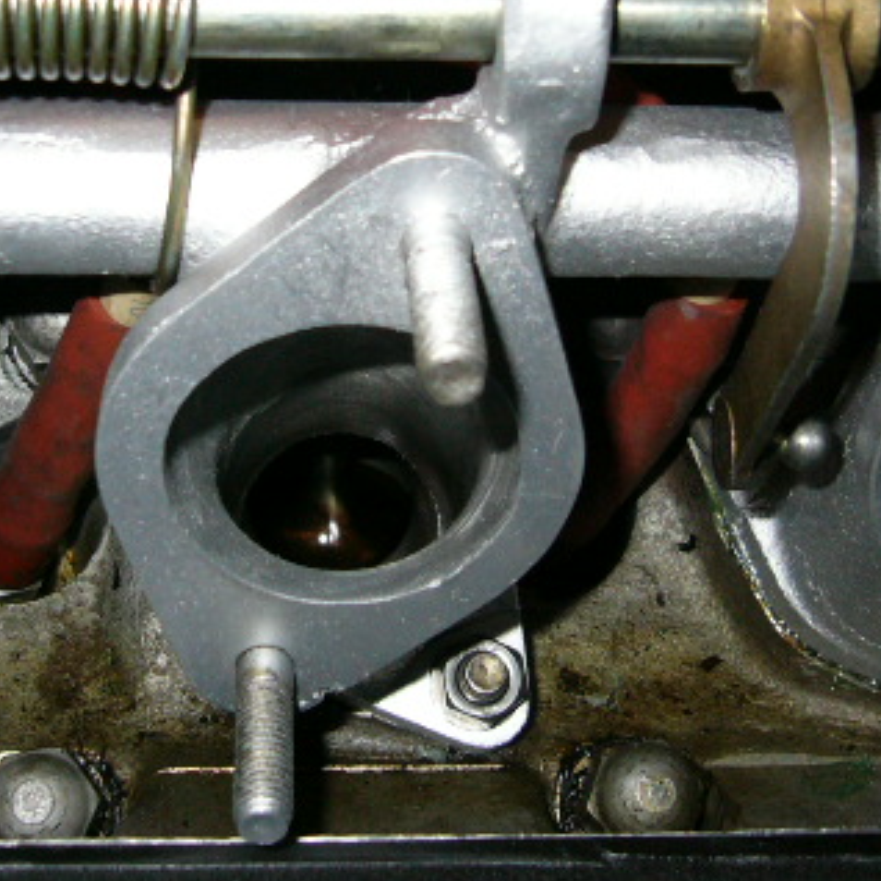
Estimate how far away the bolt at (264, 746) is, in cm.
23.8
